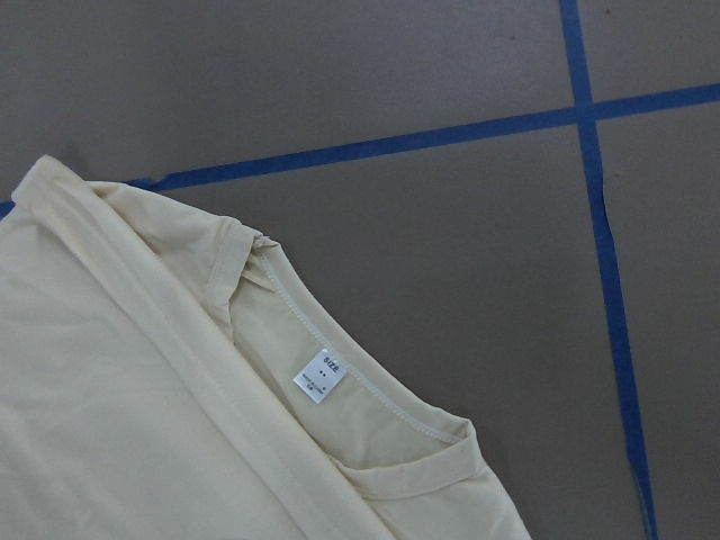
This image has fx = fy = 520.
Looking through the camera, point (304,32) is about 32 centimeters away.
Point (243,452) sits 30 centimeters from the camera.
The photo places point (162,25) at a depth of 33 centimeters.
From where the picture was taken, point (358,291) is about 31 centimeters away.
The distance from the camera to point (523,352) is 29 centimeters.
